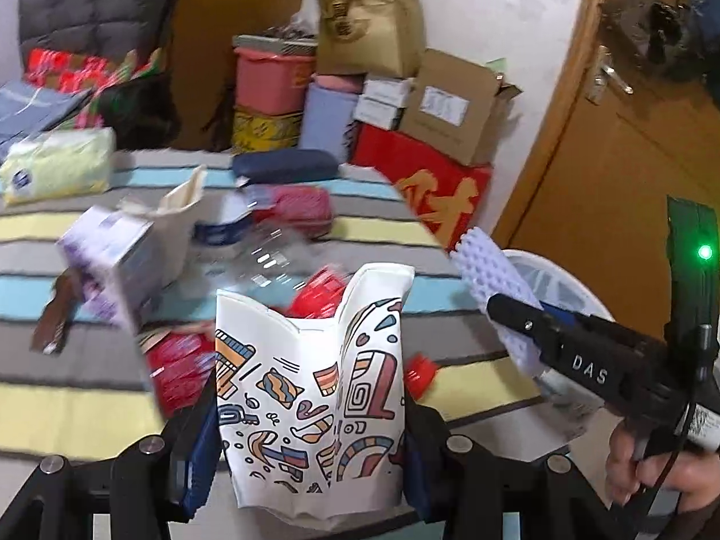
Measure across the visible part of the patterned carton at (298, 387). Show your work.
Actual size ≈ 5.2 cm
Endpoints: (217, 384), (403, 393)
Size in the image = √((403 − 217)² + (393 − 384)²) = 186 px
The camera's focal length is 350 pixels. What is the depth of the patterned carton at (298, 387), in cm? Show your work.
Distance from the camera = focal length × actual size / size in the image = 350 × 5.2 / 186 = 9.8 cm
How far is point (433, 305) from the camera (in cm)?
29.8
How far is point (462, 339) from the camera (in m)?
0.27
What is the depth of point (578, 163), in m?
0.72
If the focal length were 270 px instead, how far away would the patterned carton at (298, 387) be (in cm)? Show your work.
Distance from the camera = focal length × actual size / size in the image = 270 × 5.2 / 186 = 7.5 cm
